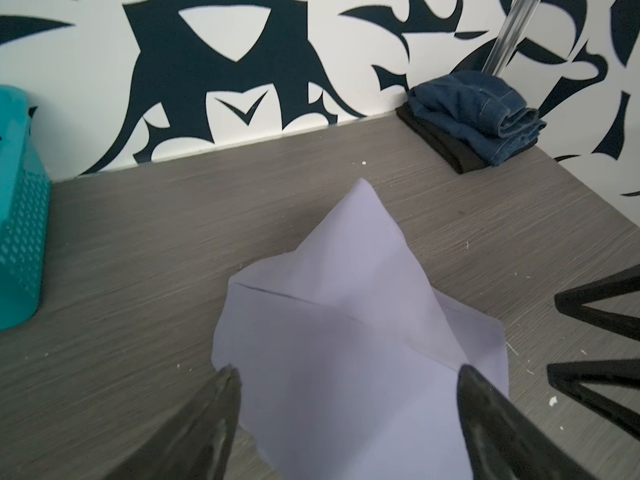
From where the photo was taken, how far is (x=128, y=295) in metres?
0.319

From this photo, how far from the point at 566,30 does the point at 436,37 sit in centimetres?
25.7

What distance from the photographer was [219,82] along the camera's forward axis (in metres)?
0.422

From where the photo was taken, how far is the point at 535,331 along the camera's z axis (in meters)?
0.314

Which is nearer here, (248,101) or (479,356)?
(479,356)

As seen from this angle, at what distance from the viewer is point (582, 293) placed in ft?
0.657

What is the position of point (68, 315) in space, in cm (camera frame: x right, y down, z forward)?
(-25.6, 7.2, 30.6)

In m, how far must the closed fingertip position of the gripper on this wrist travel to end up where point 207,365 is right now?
0.233

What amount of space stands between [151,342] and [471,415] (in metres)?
0.306

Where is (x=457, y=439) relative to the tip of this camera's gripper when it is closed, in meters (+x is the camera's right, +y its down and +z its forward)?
(0.093, 0.089, 0.098)

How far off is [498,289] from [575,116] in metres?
0.450

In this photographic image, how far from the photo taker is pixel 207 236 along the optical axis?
36.7 centimetres

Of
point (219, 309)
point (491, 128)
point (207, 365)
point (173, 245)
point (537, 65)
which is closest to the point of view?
point (207, 365)

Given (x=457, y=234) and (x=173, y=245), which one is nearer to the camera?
(x=173, y=245)

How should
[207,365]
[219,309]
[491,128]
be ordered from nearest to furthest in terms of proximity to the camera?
[207,365] < [219,309] < [491,128]

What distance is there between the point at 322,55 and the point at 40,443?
547 mm

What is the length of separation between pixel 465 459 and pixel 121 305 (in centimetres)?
35.2

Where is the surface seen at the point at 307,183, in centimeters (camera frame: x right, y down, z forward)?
(-1.6, -8.5, 43.0)

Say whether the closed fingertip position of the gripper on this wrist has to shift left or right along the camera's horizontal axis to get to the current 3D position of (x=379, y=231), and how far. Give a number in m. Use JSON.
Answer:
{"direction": "right", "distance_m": 0.044}

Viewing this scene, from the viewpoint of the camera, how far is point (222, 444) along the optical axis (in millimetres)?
89

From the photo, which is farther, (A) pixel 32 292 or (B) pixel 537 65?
(B) pixel 537 65

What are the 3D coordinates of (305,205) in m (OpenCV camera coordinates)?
(-0.019, -0.050, 0.406)

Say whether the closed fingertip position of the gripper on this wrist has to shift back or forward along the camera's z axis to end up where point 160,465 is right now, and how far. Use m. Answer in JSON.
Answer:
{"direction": "back", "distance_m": 0.032}

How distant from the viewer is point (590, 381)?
14.9 centimetres

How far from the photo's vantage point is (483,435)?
7.6 cm

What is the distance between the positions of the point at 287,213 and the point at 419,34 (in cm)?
42.5

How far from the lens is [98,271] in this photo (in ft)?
1.095
